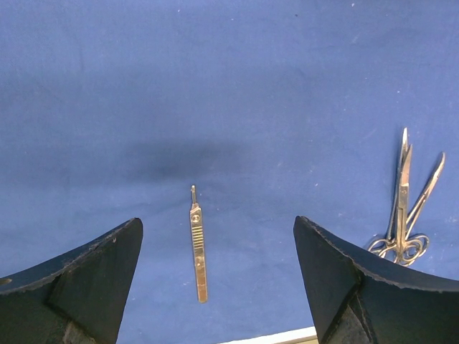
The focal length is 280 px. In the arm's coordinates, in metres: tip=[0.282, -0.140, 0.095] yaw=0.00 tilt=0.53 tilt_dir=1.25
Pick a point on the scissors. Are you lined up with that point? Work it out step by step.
Scissors: at (409, 247)
Where the gripper would land: (204, 173)
Offset right in the picture ≈ 0.212 m
Offset up in the picture ≈ -0.095 m
Picture right, in the arm's axes = (cos(yaw), sin(yaw)) = (cos(0.00), sin(0.00)) = (1.000, 0.000)
Picture up, in the arm's axes = (-sin(yaw), cos(yaw)) = (0.000, 1.000)
Move = offset right × picture right + offset up × picture up = 0.212 × (1.000, 0.000) + (-0.095) × (0.000, 1.000) = (0.212, -0.095) m
Target = tip + move = (0.282, -0.140) + (0.212, -0.095) = (0.494, -0.235) m
Length of the move = √(0.212² + (-0.095)²) = 0.232 m
Lined up (within 0.02 m)? 0.232 ≥ 0.02, so no
